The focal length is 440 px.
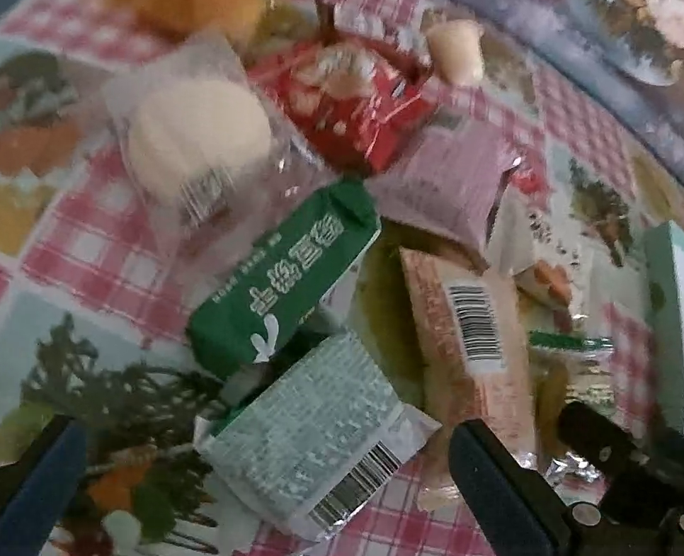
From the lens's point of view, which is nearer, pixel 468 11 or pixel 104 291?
pixel 104 291

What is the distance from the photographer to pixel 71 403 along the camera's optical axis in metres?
0.13

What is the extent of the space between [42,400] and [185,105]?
12.2cm

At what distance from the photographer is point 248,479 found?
11.9cm

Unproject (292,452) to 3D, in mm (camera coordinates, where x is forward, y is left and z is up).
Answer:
(126, 14, -54)

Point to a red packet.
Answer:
[343, 104]

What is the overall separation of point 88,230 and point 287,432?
11.2 cm

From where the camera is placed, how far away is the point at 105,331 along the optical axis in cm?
14.2

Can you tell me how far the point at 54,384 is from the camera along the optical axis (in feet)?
0.42

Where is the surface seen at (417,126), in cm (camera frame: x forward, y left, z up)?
(20.3, -3.9, 7.3)

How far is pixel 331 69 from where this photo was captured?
0.19 metres

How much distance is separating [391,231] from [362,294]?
38mm

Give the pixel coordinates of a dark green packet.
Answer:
[293,267]

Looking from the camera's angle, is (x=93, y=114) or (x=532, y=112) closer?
(x=93, y=114)

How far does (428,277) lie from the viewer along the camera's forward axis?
17.4 cm

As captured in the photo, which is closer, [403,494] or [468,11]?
[403,494]

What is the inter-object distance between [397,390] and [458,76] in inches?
8.59

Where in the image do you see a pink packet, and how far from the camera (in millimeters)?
(469, 351), 157 millimeters

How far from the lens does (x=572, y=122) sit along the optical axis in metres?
0.34

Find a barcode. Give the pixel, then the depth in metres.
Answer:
(356, 486), 0.128 metres

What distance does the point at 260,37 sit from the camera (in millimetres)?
208
